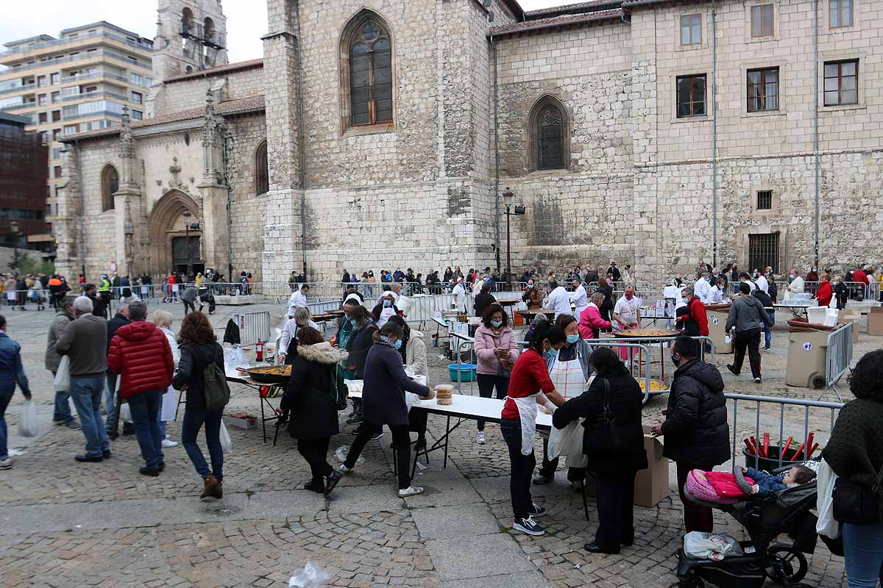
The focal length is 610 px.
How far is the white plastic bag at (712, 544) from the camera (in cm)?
403.9
